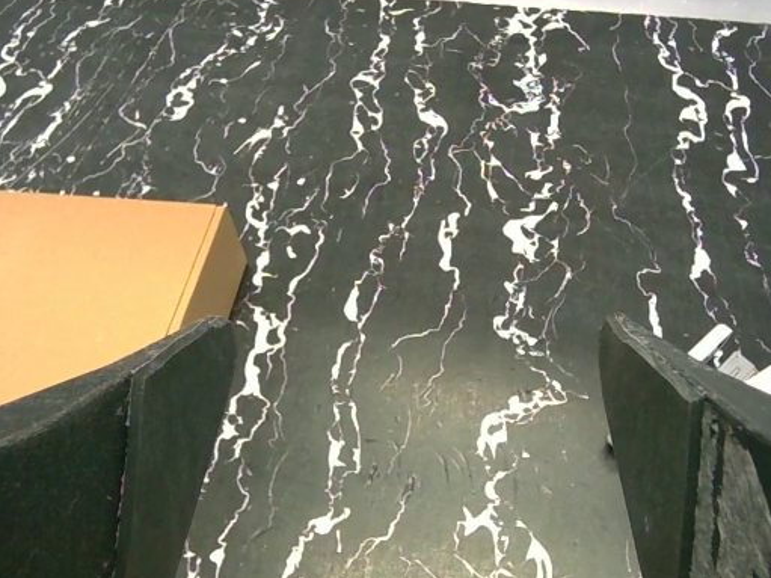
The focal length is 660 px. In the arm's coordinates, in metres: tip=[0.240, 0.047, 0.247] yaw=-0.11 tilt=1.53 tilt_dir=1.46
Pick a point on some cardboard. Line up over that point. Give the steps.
Cardboard: at (15, 285)
Where the gripper would land: (437, 571)
Error right in the image ≈ -0.239 m
Error up in the image ≈ 0.139 m
Image right, in the arm's axes = (cos(yaw), sin(yaw)) = (cos(-0.11), sin(-0.11)) = (0.994, -0.110)
Image up, in the arm's axes = (-sin(yaw), cos(yaw)) = (0.110, 0.994)
Move = error right * image right + error up * image up = -0.239 * (0.994, -0.110) + 0.139 * (0.110, 0.994) = (-0.222, 0.164) m
Target = tip + move = (0.240, 0.047) + (-0.222, 0.164) = (0.018, 0.211) m
Distance to move = sqrt((-0.222)^2 + 0.164^2) = 0.276 m
Lined up already (within 0.02 m)? 0.276 >= 0.02, so no
